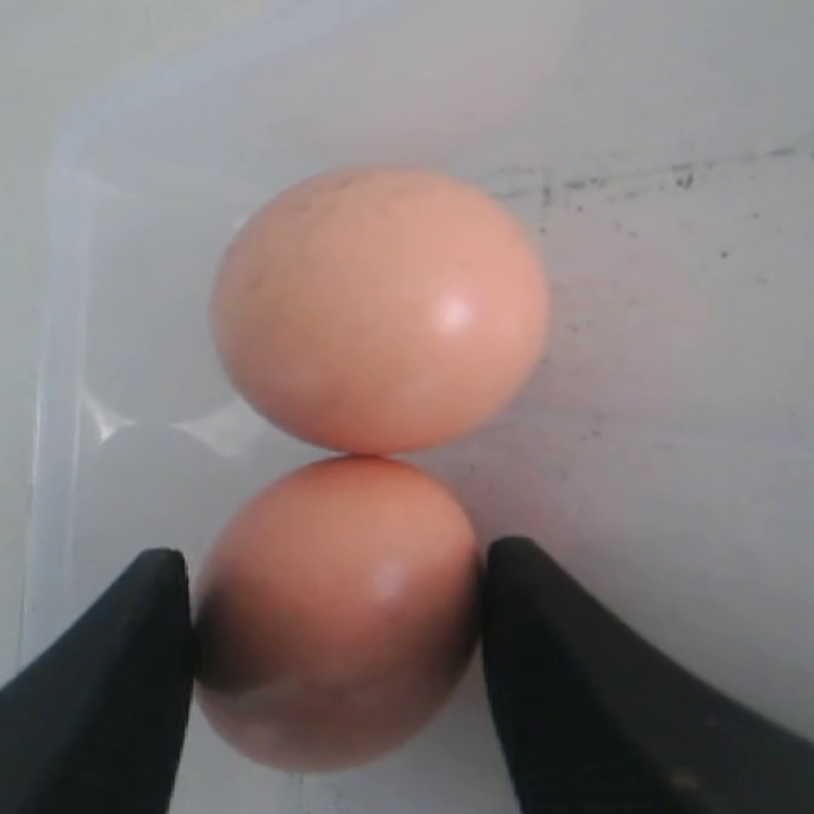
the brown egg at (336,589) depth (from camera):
3.9 inches
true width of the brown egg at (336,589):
1.4 inches
